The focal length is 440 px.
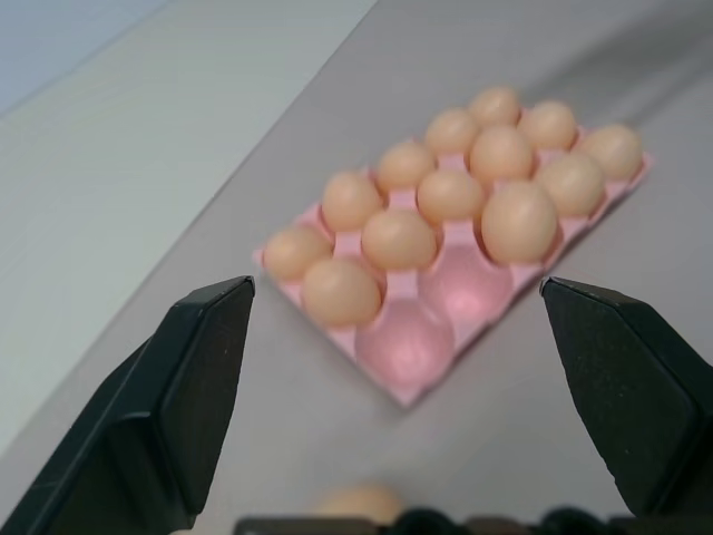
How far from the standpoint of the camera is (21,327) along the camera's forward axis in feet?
0.942

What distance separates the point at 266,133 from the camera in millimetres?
400

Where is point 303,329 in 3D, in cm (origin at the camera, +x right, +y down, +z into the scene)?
(-3.1, 3.5, 25.9)

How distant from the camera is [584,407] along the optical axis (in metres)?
0.087

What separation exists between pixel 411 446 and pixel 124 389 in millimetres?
165

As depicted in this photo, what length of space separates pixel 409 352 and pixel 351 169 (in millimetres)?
174

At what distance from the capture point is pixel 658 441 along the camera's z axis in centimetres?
6.6

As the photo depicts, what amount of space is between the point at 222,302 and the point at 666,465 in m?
0.078

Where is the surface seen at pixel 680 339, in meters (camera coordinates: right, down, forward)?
(0.052, 0.011, 0.070)

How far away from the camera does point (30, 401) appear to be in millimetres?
249

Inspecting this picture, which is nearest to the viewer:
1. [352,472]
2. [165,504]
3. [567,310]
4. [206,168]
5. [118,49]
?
[165,504]

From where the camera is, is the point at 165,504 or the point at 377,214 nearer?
the point at 165,504

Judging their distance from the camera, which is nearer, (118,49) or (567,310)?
(567,310)

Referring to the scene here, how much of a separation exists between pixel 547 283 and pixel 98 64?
0.659 metres

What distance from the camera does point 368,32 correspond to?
1.674 ft

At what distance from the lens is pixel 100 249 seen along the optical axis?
32.7cm

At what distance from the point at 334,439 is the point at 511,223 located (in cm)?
13.9

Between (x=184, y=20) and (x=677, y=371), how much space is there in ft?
2.402

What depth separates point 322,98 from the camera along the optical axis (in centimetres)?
42.7

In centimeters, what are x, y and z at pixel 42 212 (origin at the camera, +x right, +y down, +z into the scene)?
(-26.7, -4.9, 36.9)

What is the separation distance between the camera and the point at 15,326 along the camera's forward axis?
289 millimetres

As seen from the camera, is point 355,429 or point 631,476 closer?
point 631,476

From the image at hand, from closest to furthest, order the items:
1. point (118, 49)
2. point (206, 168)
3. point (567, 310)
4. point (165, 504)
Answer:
point (165, 504) → point (567, 310) → point (206, 168) → point (118, 49)
